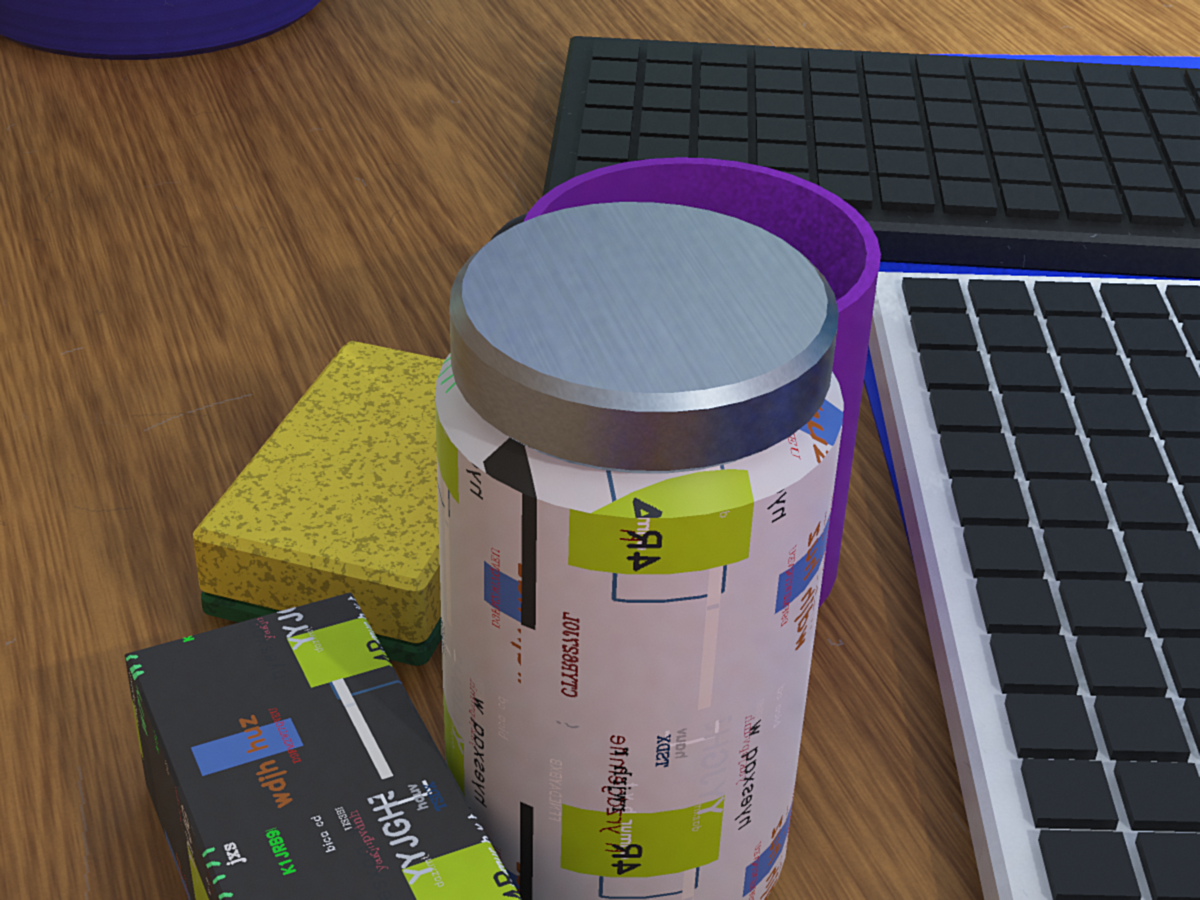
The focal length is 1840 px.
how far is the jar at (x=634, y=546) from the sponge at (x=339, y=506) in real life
around 152 mm
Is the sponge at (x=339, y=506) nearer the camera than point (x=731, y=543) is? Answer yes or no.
no
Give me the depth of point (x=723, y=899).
around 342 mm
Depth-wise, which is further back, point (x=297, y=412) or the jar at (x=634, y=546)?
point (x=297, y=412)
